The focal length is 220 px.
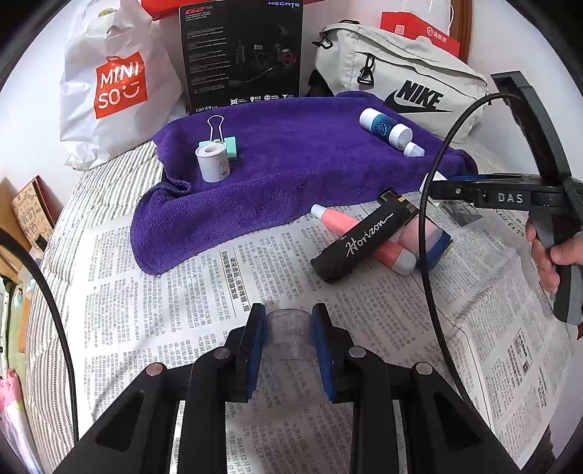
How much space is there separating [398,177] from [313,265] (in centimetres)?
12.4

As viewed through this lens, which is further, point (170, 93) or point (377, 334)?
point (170, 93)

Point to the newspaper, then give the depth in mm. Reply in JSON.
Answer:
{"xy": [164, 291], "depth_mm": 134}

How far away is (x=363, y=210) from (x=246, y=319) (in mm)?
129

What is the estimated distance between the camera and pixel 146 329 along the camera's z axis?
11.6cm

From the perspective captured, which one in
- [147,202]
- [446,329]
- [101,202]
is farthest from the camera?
[101,202]

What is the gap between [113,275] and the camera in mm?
138

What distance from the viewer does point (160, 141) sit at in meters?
0.22

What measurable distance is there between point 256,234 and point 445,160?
21.6 centimetres

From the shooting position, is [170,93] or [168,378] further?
[170,93]

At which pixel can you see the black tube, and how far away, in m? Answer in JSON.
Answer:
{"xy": [360, 241], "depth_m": 0.137}

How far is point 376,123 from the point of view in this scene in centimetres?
25.0

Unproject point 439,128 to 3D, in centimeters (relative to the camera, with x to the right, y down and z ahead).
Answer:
(29.9, -24.5, 31.6)

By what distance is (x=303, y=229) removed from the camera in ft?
0.55

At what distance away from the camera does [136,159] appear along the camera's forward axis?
0.25 meters

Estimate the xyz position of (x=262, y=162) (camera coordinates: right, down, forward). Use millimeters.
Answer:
(-26, -94, 216)

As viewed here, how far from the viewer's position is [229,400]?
62 mm

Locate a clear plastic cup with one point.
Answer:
(289, 333)

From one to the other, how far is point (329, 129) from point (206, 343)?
292 mm

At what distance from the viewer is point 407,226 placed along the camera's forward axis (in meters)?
0.15
